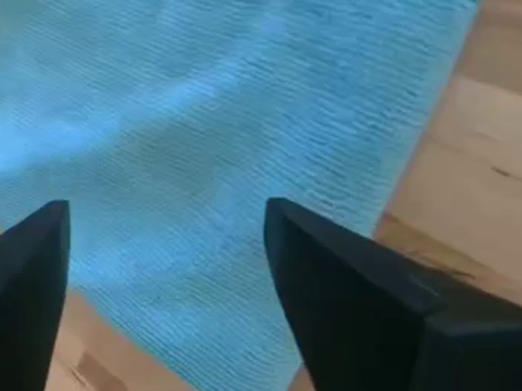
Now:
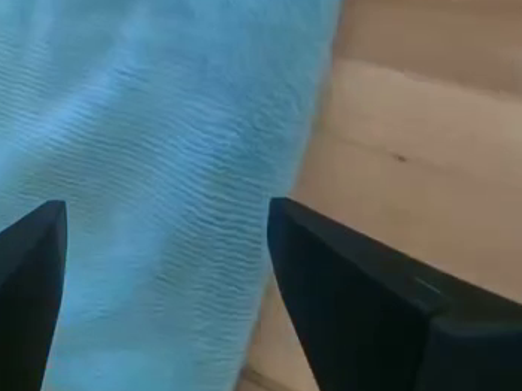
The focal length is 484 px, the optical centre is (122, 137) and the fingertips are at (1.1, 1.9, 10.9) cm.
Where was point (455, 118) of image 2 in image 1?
out of view
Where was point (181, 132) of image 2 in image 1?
[298, 122]
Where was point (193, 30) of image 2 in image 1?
[325, 32]
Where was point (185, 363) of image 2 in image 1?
[267, 325]
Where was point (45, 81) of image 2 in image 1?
[170, 60]
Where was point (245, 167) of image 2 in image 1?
[356, 160]
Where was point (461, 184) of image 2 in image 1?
out of view
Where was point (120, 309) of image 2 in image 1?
[213, 271]
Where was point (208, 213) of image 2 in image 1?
[313, 196]
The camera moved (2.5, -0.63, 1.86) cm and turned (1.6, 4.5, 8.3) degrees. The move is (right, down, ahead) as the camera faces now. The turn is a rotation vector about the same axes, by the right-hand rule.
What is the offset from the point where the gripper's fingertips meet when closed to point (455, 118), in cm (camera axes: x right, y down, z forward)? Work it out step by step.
Match in image 1: out of view, so can't triangulate
Depth by eye ≈ 11.3 cm
Right of the camera = (x - centre x) × depth / focal length = (455 - 122) × 11.3 / 484 = 7.8 cm
Down from the camera = (y - centre y) × depth / focal length = (118 - 137) × 11.3 / 484 = -0.4 cm
From the fingertips = (right, down, depth) - fingertips = (7.8, -0.4, 11.3) - (1.1, 1.9, 10.9) = (6.7, -2.3, 0.4) cm
Between the fingers? no
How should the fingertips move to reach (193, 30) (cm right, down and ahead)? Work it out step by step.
Match in image 1: (325, 32)
Lens distortion: small
Corrected for the turn = (325, 32) rotated by (-1.6, -4.5, -8.3) degrees = (265, 24)
Shift in x = 265 - 193 = 72 px
Pixels from centre = 265 - 122 = 143 px
Depth = (focal length × move right - pixels from centre × move ahead) / shift = (484 × 2.5 - 143 × 1.86) / 72 = (1210 - 265.98) / 72 = 944.02 / 72 = 13.1 cm
Right of the camera = (x - centre x) × depth / focal length = (193 - 122) × 13.1 / 484 = 1.9 cm
Down from the camera = (y - centre y) × depth / focal length = (30 - 137) × 13.1 / 484 = -2.9 cm
From the fingertips = (right, down, depth) - fingertips = (1.9, -2.9, 13.1) - (1.1, 1.9, 10.9) = (0.8, -4.8, 2.2) cm
Between the fingers? no
